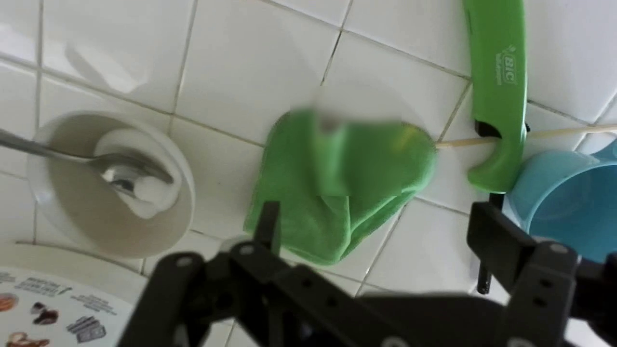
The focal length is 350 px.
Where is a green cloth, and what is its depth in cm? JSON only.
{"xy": [343, 174], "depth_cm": 30.5}
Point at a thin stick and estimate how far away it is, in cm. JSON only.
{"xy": [564, 131], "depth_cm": 29.6}
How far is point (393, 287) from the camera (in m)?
0.37
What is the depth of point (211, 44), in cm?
27.7
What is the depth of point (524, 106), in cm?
26.6
